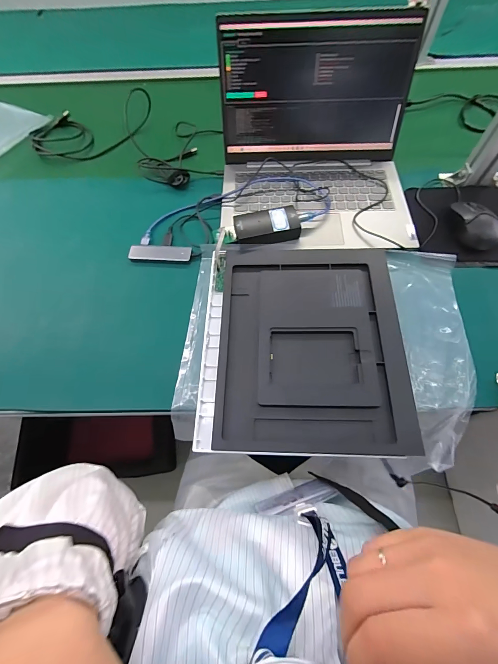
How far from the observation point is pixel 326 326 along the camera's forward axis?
43.4 centimetres

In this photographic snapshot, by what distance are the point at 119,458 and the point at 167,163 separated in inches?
28.84

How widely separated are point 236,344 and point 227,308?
6.0 cm

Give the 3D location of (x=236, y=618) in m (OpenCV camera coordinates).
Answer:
(-0.007, 0.160, 0.172)

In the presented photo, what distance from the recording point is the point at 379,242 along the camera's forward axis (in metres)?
0.506

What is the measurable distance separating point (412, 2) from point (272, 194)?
0.338m

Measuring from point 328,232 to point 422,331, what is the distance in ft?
0.715

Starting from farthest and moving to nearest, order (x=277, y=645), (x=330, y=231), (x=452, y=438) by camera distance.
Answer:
(x=330, y=231)
(x=452, y=438)
(x=277, y=645)

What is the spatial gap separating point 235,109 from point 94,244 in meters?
0.349

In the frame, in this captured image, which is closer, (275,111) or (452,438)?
(452,438)

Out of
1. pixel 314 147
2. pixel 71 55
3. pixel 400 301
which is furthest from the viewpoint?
pixel 71 55

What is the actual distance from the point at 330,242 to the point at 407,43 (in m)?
0.332

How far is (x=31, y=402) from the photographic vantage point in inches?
18.11

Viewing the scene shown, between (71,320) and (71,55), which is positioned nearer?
(71,320)

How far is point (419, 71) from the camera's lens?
0.762 meters

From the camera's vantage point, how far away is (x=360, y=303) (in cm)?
44.0

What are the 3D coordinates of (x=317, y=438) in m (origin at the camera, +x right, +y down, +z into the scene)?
(0.086, 0.134, 0.387)

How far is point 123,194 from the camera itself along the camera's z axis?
590 millimetres

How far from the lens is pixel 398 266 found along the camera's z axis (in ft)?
1.671

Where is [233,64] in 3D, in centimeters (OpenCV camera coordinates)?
(-2.5, -44.7, 51.3)

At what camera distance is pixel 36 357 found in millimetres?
482

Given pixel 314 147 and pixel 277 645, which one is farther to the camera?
pixel 314 147

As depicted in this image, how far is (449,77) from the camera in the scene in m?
0.732
